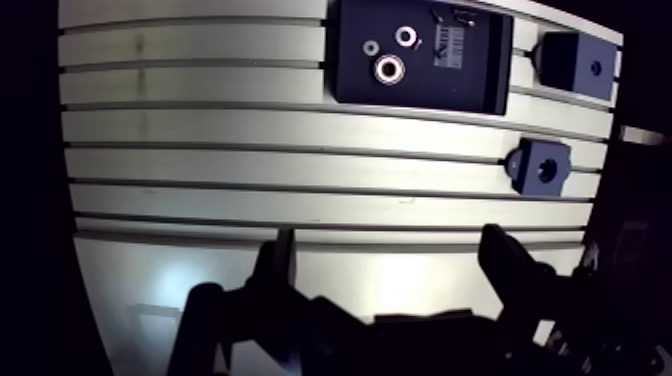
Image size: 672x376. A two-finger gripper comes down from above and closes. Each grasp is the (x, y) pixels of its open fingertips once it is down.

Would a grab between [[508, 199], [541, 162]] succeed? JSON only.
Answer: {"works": true}

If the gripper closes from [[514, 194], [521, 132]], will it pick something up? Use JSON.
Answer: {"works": true}

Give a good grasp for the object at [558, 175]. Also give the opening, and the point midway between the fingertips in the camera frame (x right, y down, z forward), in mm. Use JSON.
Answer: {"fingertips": [[514, 193], [527, 132]], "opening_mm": 87, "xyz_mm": [272, -38, 473]}

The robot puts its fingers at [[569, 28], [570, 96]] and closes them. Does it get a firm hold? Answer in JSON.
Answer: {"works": true}

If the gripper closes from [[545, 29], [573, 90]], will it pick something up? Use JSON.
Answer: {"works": false, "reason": "finger_hits_object"}

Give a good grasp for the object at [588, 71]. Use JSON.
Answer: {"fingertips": [[580, 99], [583, 32]]}

